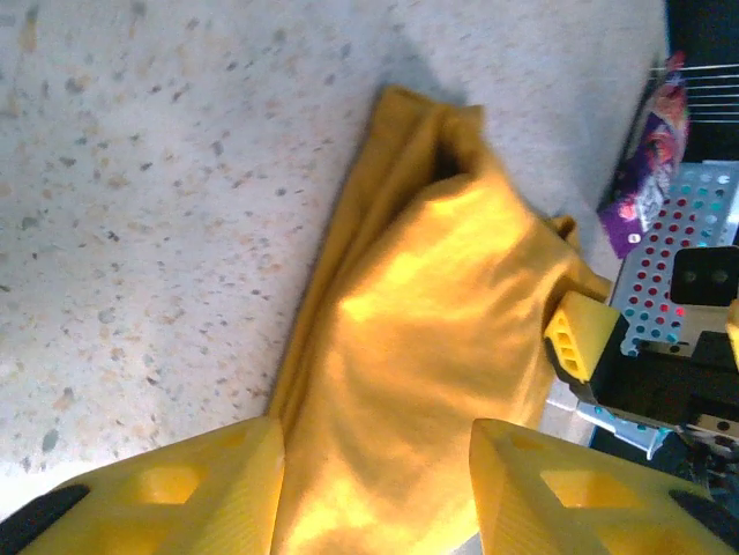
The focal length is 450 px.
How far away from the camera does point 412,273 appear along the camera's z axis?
0.17 metres

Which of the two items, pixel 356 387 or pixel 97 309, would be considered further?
pixel 356 387

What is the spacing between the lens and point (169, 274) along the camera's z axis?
123 mm

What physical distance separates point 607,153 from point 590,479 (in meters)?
0.38

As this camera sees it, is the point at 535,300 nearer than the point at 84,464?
No

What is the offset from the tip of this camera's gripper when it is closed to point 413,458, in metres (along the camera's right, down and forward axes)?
(0.018, 0.046, 0.105)

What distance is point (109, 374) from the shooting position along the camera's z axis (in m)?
0.12

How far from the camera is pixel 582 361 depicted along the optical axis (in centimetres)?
29.5

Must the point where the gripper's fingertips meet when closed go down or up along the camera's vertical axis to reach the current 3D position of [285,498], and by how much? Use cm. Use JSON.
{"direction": "down", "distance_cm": 4.2}

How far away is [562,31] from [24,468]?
315 millimetres

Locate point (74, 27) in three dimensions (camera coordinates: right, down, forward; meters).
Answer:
(-0.063, -0.053, 0.094)

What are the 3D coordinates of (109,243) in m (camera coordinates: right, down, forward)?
(-0.064, -0.008, 0.110)

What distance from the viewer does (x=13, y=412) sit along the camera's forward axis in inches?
4.08

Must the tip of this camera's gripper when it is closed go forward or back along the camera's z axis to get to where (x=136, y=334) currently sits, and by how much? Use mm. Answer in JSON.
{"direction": "forward", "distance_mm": 28}

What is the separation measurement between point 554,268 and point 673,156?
0.26 metres

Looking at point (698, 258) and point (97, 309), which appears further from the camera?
point (698, 258)

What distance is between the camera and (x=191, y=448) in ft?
0.25

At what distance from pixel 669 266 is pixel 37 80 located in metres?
0.56

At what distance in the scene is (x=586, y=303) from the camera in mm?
295

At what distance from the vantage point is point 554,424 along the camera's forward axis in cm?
47.4

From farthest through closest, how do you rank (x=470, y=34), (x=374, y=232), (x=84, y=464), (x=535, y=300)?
(x=535, y=300)
(x=470, y=34)
(x=374, y=232)
(x=84, y=464)

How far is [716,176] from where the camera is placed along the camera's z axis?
0.47m

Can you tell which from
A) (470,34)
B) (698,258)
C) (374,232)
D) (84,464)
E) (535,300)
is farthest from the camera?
(698,258)

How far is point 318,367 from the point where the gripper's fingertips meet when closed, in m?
0.07

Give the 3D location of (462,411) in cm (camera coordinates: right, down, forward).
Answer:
(4.6, 6.7, 22.3)

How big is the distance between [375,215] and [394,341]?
2.09 inches

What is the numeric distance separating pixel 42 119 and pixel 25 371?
0.06 meters
